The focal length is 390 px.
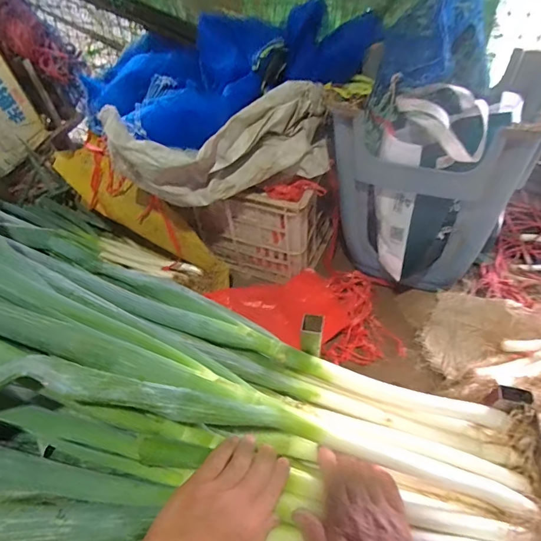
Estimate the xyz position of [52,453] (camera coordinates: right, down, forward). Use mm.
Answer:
(-207, 174, 374)

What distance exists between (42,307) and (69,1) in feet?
4.055

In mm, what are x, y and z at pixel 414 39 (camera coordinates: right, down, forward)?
(259, -418, 710)

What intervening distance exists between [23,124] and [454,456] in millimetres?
1370

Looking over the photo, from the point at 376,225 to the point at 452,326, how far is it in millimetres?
281

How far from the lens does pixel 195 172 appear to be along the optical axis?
78.5 centimetres

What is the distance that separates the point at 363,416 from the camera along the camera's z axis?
47.4 centimetres

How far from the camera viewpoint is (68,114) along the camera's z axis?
52.53 inches

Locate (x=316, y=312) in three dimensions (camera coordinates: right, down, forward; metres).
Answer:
(0.110, 0.100, 0.950)

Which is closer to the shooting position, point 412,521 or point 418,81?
point 412,521

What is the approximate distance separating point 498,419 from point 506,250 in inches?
25.94

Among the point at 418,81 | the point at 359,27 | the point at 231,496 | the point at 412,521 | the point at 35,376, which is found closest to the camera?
the point at 35,376

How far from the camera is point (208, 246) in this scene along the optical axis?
1.036m

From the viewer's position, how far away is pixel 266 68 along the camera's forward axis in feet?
2.733

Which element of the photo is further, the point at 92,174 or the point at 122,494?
the point at 92,174

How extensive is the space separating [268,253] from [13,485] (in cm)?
72.4

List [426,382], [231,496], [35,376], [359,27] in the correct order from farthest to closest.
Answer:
[359,27], [426,382], [231,496], [35,376]

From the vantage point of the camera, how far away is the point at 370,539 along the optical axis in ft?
1.179

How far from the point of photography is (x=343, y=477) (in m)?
0.401

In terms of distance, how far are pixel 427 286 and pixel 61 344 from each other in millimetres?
794

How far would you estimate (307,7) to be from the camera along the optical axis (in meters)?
0.878

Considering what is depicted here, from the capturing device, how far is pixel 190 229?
96.9 cm

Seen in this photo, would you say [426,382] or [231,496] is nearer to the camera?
[231,496]
